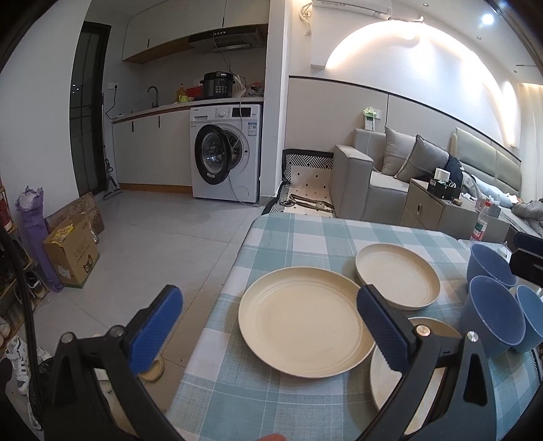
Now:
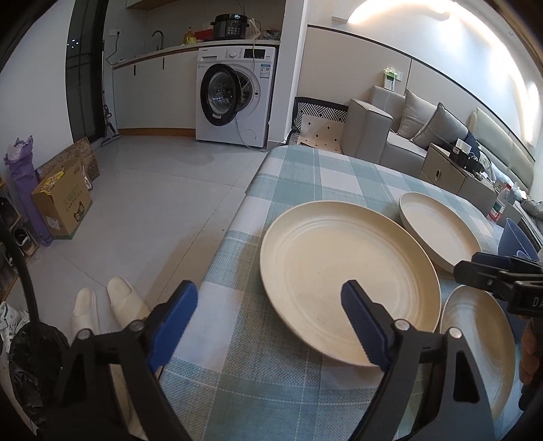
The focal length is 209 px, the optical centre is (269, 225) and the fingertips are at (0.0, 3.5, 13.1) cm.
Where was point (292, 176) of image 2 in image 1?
[269, 245]
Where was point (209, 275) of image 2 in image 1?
[207, 324]
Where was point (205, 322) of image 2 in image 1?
[206, 352]
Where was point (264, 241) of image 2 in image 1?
[242, 302]
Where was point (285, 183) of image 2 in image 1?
[263, 252]
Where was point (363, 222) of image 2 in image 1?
[320, 280]
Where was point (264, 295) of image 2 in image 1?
[243, 336]
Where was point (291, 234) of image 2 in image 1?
[262, 295]
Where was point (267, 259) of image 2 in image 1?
[244, 314]
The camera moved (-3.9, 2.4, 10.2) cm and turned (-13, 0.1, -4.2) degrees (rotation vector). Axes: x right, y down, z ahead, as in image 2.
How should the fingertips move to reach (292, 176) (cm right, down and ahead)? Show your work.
Same point in image 1: (269, 245)
Lens distortion: small
With the camera's turn undone = (269, 245) rotated by (13, -0.1, 4.2) degrees = (269, 197)
Parallax in x = 269 - 292 = -23 px
Pixels from centre = 269 - 269 = 0 px
Depth = (focal length * move right - pixels from centre * move ahead) / parallax = (209 * (-3.9) - 0 * 10.2) / (-23) = (-815.1 - 0) / (-23) = -815.1 / (-23) = 35.4 cm
Right of the camera = (x - centre x) * depth / focal length = (292 - 269) * 35.4 / 209 = 3.9 cm
Down from the camera = (y - centre y) * depth / focal length = (176 - 225) * 35.4 / 209 = -8.3 cm
Offset = (right, down, depth) - fingertips = (3.9, -8.3, 35.4) - (0.0, 3.5, 13.1) = (3.9, -11.8, 22.3) cm
Between the fingers? no
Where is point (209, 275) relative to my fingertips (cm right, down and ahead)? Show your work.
Same point in image 1: (207, 324)
Lens distortion: too large to triangulate
Depth by eye ≈ 18.3 cm
Right of the camera ≈ -5.6 cm
Down from the camera ≈ 4.6 cm
Offset = (right, down, depth) - fingertips = (-5.6, 4.6, 18.3) - (0.0, 3.5, 13.1) = (-5.6, 1.1, 5.2) cm
Between the fingers? no
